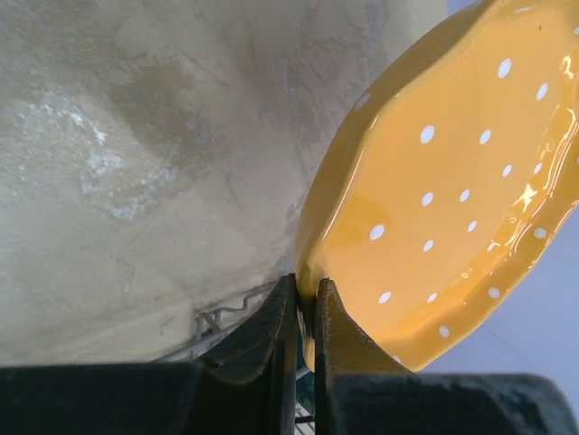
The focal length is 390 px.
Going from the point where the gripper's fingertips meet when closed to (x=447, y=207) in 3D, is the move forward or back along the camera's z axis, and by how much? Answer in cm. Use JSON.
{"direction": "forward", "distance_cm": 2.0}

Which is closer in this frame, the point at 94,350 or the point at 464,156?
the point at 464,156

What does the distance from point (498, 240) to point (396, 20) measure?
0.177 metres

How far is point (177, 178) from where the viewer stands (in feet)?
0.777

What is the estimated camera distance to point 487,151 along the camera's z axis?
0.520ft

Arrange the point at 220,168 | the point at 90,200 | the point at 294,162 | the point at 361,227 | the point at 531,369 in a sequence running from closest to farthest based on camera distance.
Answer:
the point at 361,227, the point at 90,200, the point at 220,168, the point at 294,162, the point at 531,369

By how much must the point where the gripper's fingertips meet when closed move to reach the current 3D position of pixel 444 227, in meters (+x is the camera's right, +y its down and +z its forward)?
(0.064, -0.020, 0.027)

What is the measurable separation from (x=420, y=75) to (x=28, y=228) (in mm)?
193

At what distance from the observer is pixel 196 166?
240 mm

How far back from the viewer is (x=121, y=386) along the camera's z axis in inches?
1.31

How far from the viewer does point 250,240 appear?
0.305 metres

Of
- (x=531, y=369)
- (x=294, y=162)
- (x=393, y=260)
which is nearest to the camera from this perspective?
(x=393, y=260)

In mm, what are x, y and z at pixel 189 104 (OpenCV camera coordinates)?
(-53, -61, 217)

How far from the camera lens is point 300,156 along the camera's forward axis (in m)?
0.291

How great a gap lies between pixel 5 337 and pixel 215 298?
5.15 inches

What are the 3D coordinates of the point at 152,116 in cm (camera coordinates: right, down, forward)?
(-7.0, -5.2, 20.8)

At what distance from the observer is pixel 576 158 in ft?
0.617

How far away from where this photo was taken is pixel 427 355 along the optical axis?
0.212 metres

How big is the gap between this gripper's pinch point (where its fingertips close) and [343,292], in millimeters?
21

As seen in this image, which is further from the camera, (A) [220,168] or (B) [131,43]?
(A) [220,168]

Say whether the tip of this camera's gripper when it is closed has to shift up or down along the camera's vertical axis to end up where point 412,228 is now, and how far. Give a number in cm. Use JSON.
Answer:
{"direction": "up", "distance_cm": 2.0}

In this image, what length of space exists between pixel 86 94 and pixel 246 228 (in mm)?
141

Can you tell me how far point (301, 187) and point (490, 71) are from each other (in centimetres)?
18.9

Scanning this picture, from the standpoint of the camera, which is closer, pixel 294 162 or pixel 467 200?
pixel 467 200

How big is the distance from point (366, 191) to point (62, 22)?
0.140 meters

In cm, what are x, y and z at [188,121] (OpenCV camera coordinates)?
(-5.5, -5.3, 22.2)

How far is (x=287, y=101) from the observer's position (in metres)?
0.257
